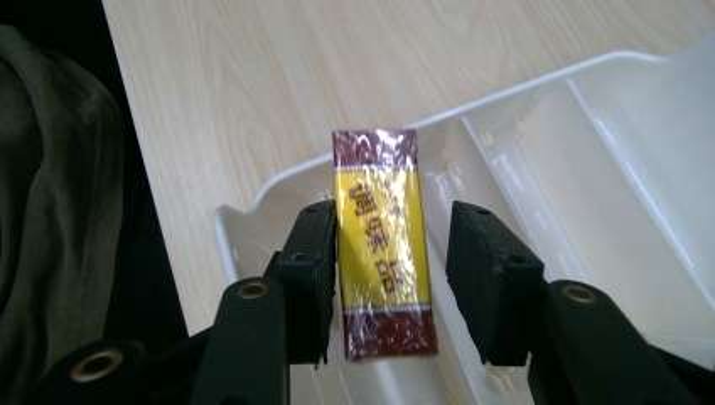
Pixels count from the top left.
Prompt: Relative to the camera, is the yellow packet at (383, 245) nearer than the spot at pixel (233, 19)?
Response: Yes

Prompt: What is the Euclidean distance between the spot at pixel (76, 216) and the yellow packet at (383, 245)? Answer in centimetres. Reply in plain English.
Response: About 30.7 centimeters apart.

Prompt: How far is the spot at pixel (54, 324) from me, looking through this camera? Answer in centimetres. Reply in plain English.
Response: Looks like 29.6 centimeters.

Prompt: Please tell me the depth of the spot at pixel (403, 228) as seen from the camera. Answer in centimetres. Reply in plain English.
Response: It's about 9.7 centimeters away.

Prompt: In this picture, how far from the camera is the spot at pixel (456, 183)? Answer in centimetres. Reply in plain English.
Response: It's 22.6 centimeters away.

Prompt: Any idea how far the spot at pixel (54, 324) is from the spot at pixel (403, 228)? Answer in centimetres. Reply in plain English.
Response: ~33.9 centimeters

